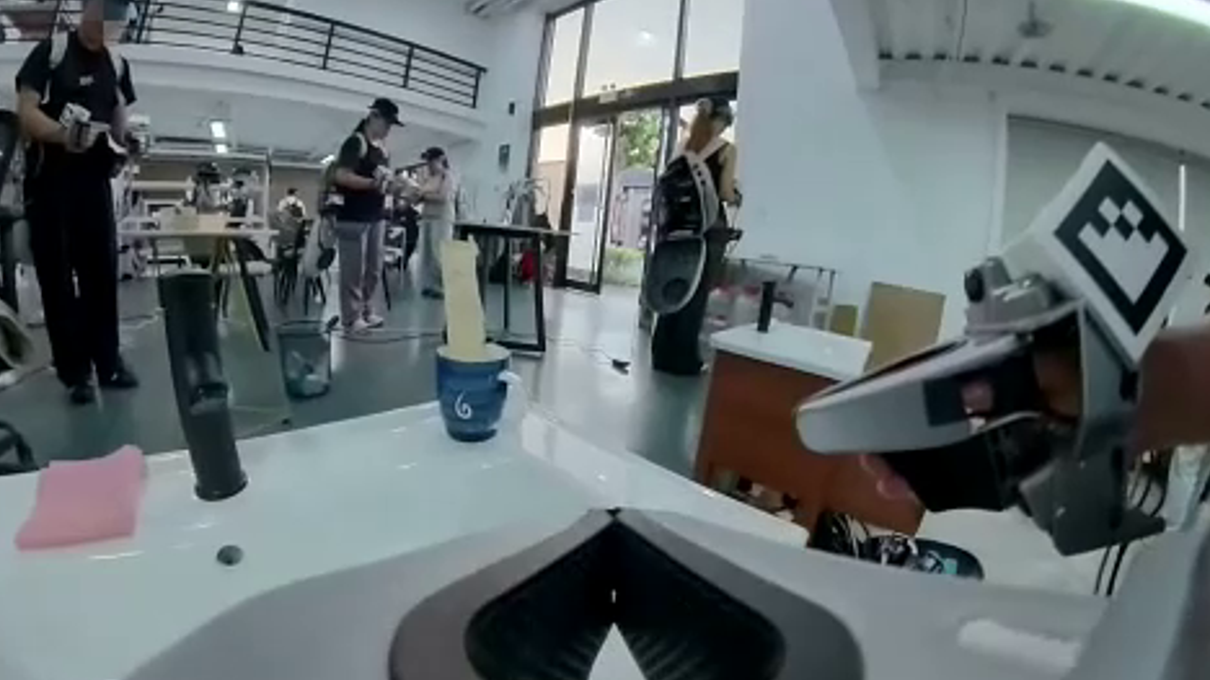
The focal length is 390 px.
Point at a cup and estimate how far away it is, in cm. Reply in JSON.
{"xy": [474, 389], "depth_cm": 36.2}
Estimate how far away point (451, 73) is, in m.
5.405
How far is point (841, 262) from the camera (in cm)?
306.9
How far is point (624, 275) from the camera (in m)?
4.939
